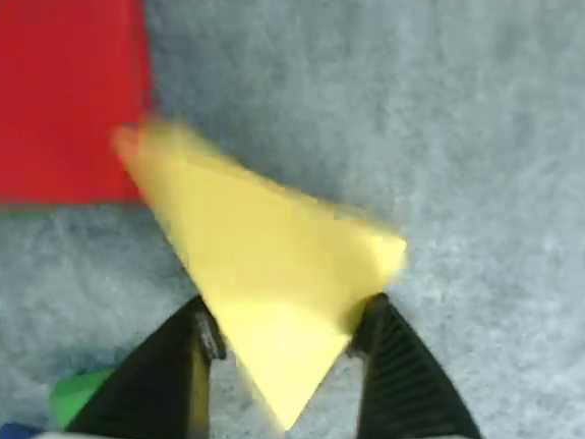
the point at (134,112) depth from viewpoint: 98 millimetres.
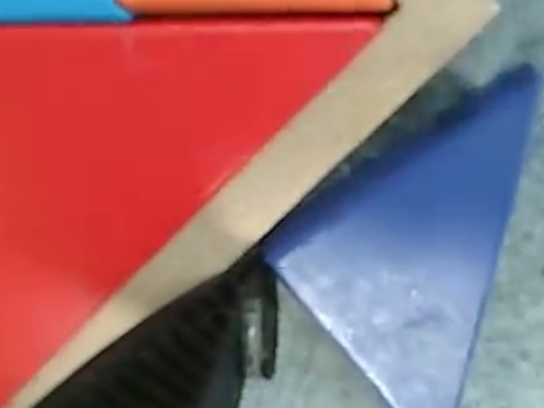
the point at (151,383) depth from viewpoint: 96 millimetres.
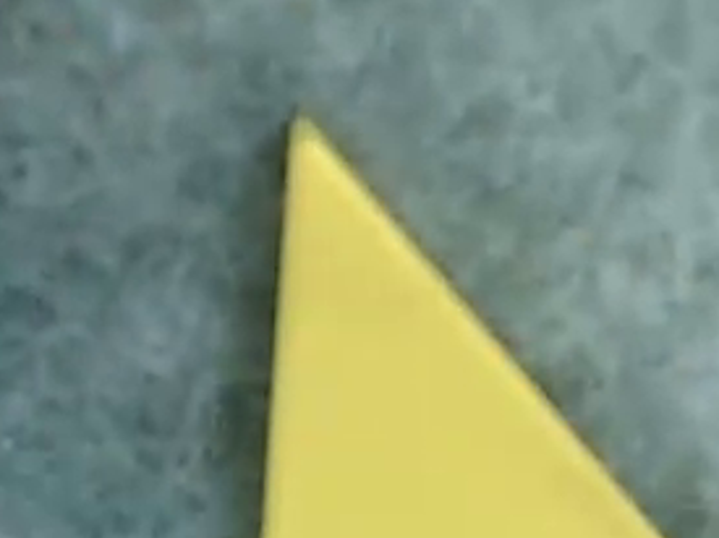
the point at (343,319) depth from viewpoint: 101 millimetres.
